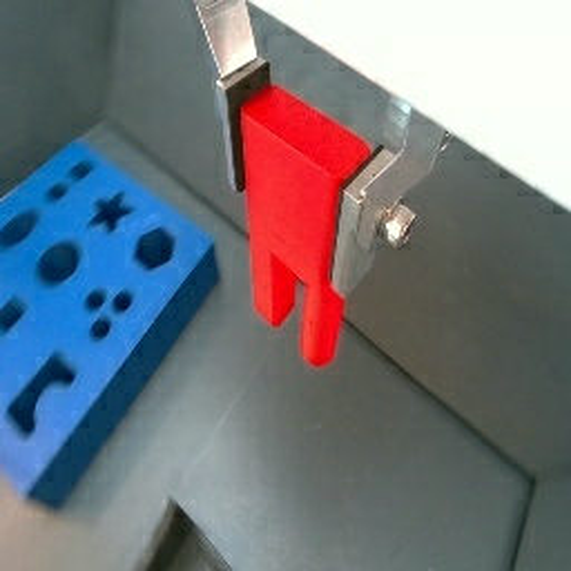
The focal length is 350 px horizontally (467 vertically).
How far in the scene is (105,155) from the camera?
1.636 ft

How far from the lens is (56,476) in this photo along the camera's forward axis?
28.3 centimetres

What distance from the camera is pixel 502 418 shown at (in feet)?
1.028

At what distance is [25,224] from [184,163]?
0.620 feet

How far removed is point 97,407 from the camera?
296 mm

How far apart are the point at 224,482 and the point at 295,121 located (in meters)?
0.263

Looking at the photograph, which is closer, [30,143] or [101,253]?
[101,253]

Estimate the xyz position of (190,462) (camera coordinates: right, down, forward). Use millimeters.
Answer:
(-81, 122, 319)

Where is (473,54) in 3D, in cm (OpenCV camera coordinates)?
(3.7, -3.3, 6.6)

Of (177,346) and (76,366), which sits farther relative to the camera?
(177,346)

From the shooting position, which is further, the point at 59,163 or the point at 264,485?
the point at 59,163

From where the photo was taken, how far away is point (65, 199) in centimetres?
39.1

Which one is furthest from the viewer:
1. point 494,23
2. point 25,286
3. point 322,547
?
point 25,286

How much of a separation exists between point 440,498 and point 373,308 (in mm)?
143

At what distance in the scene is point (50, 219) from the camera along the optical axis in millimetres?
378

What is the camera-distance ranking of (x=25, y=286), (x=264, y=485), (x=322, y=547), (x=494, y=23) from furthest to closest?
(x=25, y=286) > (x=264, y=485) > (x=322, y=547) > (x=494, y=23)

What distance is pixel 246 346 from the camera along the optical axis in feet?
1.216

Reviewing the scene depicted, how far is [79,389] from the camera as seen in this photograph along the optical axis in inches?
11.62

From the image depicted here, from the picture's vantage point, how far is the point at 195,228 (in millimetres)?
373

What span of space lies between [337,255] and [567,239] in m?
0.264

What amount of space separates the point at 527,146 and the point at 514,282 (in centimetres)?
28.2

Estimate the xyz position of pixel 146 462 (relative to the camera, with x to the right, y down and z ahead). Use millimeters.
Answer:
(-122, 123, 318)
